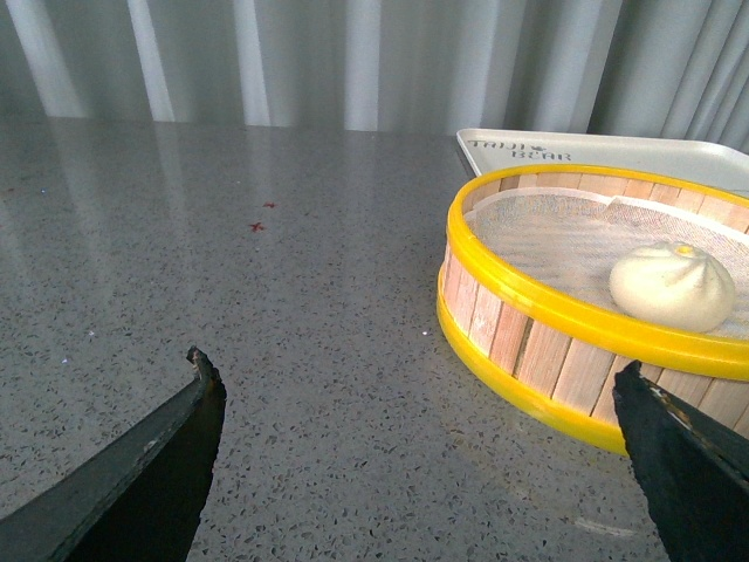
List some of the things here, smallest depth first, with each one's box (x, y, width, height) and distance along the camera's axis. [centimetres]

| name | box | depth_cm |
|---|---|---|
| yellow-rimmed steamer basket | [438, 165, 311, 289] | 20.8 |
| white steamed bun | [610, 242, 126, 91] | 23.5 |
| white plastic tray | [458, 129, 291, 69] | 62.3 |
| white curtain | [0, 0, 749, 152] | 63.8 |

